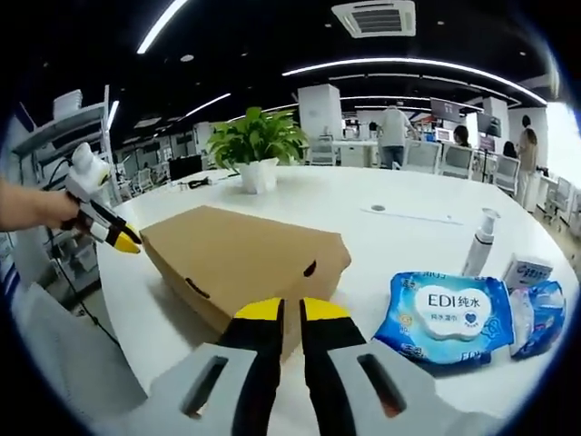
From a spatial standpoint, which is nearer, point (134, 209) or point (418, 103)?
point (134, 209)

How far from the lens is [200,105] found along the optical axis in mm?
4675

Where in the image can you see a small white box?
(526,271)

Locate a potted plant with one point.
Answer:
(256,150)

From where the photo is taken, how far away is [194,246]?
20.9 cm

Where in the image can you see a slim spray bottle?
(480,244)

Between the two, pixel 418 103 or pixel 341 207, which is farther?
pixel 418 103

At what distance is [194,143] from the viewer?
5.694 m

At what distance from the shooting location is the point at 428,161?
66.72 inches

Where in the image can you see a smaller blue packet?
[537, 315]

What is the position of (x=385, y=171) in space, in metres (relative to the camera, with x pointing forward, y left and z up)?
(0.911, -0.498, 0.230)

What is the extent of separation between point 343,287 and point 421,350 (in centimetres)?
15.2

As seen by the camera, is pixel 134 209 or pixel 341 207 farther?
pixel 134 209

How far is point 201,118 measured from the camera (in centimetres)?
549.3

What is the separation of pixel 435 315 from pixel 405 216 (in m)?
0.337

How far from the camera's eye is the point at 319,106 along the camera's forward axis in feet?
16.123

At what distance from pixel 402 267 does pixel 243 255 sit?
249 millimetres

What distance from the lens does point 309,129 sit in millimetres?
5273

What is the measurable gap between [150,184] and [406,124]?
6011 millimetres

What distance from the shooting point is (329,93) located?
462.7 centimetres

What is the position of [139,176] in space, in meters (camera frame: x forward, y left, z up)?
(3.963, 4.178, 1.043)
